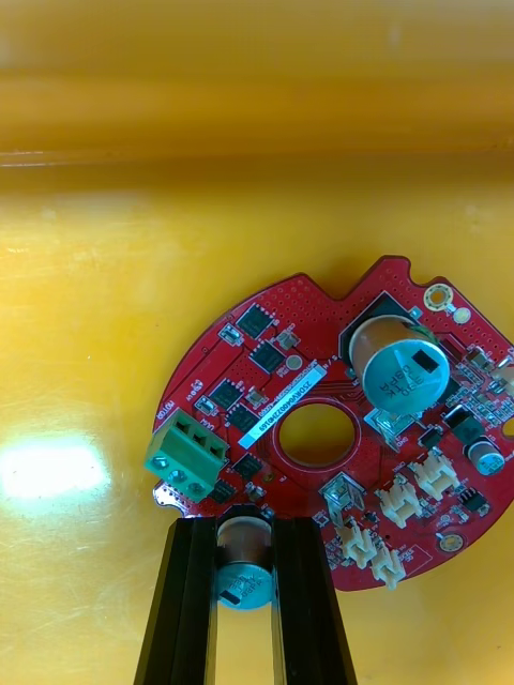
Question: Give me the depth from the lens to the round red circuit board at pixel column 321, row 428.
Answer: 110 millimetres

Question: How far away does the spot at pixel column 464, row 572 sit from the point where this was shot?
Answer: 142 millimetres

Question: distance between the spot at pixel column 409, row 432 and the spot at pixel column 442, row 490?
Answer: 19 millimetres

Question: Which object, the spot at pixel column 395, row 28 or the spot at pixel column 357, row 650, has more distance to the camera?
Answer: the spot at pixel column 357, row 650

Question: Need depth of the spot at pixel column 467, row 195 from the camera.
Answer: 93 millimetres

